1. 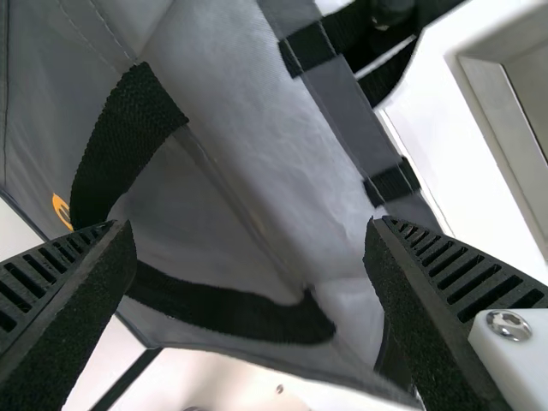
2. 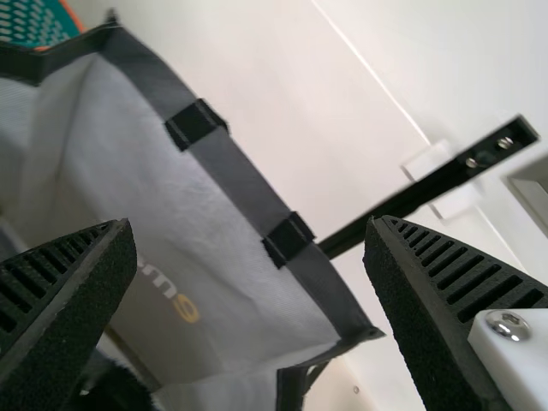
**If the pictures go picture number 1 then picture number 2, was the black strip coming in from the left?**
no

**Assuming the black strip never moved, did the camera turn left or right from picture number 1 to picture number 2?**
right

